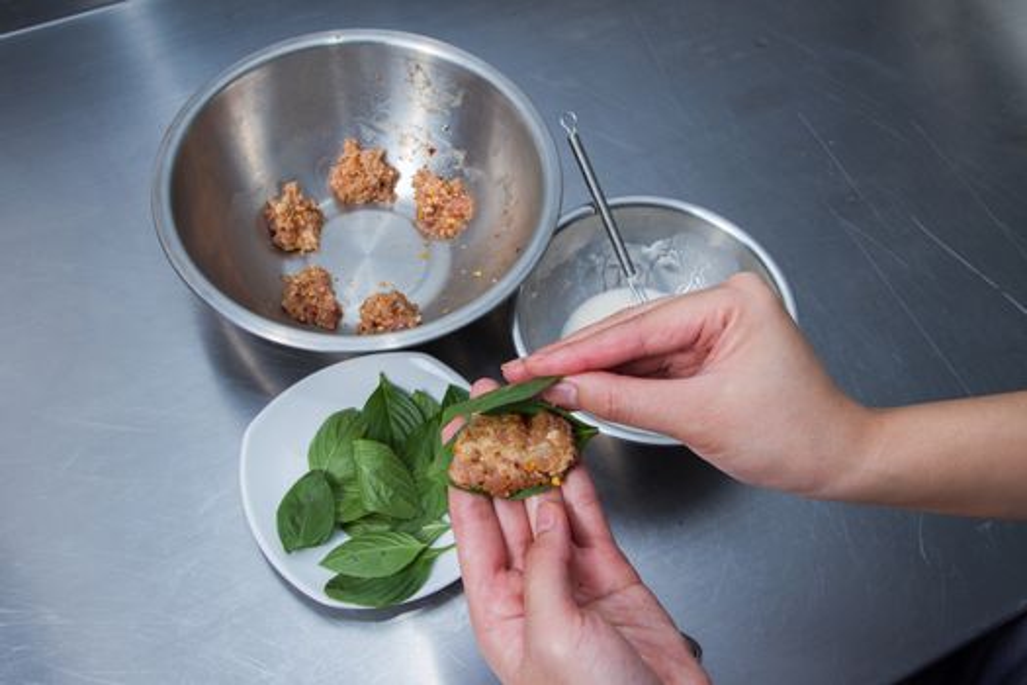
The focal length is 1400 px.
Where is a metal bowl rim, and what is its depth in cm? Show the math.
Location: (351, 339)
Edges: (151, 210), (562, 179)
Apparent size = √((562 - 151)² + (210 - 179)²) = 412 px
Actual size ≈ 24.2 cm
Distance from the camera = focal length · actual size / apparent size = 1400 · 24.2 / 412 = 82.2 cm
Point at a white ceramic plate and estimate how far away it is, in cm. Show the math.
Location: (290, 456)
Edges: (278, 572), (370, 355)
Apparent size = √((370 - 278)² + (572 - 355)²) = 236 px
Actual size ≈ 13.9 cm
Distance from the camera = focal length · actual size / apparent size = 1400 · 13.9 / 236 = 82.5 cm
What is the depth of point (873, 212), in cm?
101.1
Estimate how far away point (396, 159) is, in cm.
98.7
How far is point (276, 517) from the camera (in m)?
0.801
